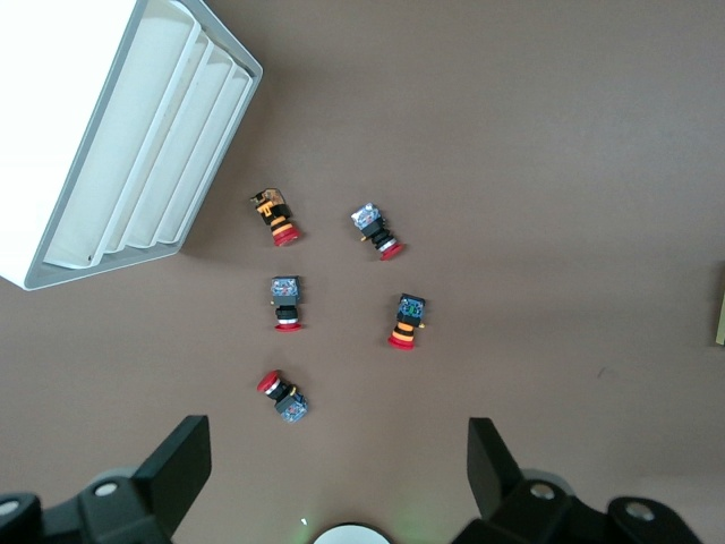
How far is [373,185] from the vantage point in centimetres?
61.5

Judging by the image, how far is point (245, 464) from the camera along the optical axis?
69.6cm

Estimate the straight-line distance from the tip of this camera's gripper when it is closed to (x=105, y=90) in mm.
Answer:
330

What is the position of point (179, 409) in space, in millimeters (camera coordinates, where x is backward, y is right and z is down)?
(-684, -292, 208)

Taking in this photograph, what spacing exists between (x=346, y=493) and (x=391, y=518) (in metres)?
0.09

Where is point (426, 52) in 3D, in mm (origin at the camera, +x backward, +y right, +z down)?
(-582, 81, -299)

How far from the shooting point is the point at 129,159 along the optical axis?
411mm

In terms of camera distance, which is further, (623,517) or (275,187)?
(275,187)

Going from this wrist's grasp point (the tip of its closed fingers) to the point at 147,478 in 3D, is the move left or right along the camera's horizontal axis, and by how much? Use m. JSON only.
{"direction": "left", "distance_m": 0.047}

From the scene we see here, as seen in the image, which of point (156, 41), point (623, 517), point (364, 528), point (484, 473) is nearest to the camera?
point (623, 517)

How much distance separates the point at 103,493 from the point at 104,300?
647 mm

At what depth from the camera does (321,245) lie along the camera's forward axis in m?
0.63

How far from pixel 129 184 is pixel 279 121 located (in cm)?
24.2

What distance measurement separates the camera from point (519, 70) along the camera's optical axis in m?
0.58

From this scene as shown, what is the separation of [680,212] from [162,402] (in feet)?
2.67

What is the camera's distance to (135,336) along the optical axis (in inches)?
26.20

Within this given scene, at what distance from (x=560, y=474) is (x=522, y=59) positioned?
2.015ft

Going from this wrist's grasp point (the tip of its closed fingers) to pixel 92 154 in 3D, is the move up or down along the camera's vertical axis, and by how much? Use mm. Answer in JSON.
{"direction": "up", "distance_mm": 165}

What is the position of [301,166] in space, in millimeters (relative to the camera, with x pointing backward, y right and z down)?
(-613, -90, -155)

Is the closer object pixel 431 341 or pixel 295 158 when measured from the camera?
pixel 295 158

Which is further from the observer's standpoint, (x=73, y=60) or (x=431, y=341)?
(x=431, y=341)

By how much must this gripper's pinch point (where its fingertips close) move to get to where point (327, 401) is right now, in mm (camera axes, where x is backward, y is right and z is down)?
(-509, -48, 129)

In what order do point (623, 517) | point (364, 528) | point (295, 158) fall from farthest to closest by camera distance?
point (364, 528) > point (295, 158) > point (623, 517)

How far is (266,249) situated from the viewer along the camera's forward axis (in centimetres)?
63.5

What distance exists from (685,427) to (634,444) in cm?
7.9

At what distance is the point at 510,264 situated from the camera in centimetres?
62.8

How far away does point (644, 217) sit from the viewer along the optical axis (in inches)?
24.05
